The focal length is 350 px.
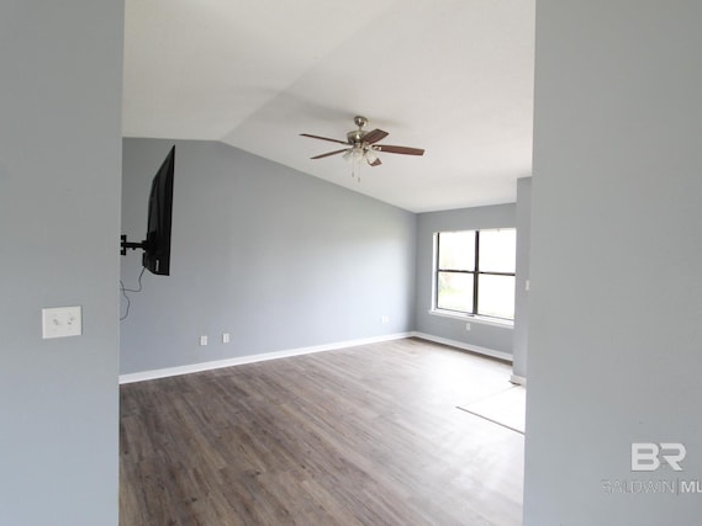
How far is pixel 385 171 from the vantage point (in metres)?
4.62

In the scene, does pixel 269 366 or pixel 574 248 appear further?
pixel 269 366

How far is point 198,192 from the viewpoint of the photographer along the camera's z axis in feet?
14.4

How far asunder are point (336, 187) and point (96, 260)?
4347mm

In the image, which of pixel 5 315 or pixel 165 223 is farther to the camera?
pixel 165 223

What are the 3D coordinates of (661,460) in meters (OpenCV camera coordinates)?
(0.75, 0.48, 0.81)

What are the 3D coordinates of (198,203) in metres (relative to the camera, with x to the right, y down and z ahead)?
(-1.90, -0.74, 4.39)

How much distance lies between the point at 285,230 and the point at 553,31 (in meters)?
4.32

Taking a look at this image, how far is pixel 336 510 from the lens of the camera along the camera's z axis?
2.02 meters

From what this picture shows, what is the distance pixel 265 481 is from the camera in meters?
2.29

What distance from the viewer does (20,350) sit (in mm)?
1350

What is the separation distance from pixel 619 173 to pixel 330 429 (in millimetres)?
2819

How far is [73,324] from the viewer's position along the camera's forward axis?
1412mm

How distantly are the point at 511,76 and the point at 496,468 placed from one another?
8.96 feet

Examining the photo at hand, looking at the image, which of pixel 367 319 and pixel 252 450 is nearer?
pixel 252 450

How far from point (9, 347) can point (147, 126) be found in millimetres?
2924

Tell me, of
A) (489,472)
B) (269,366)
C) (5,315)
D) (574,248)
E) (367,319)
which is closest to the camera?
(574,248)

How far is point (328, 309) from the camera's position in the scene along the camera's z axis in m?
5.50

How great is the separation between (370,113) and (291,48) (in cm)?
102

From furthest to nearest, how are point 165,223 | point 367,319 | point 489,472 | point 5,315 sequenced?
point 367,319
point 489,472
point 165,223
point 5,315

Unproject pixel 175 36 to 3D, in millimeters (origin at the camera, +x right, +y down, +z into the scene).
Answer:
(-1014, -1320, 2053)

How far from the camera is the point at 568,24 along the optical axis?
40.0 inches

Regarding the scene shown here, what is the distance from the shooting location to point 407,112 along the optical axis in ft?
9.89
